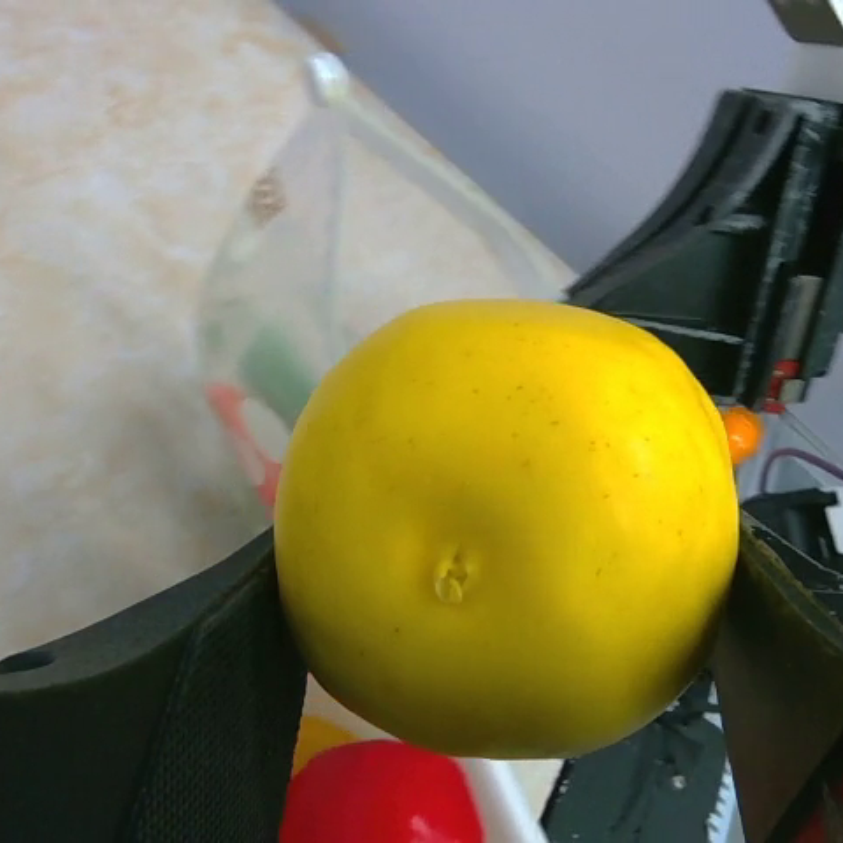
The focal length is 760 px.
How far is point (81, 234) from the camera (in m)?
0.490
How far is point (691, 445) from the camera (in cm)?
10.7
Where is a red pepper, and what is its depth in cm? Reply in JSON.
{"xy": [376, 791], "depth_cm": 25.9}
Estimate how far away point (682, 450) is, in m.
0.105
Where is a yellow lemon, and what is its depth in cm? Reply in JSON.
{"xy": [506, 496], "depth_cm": 9.9}
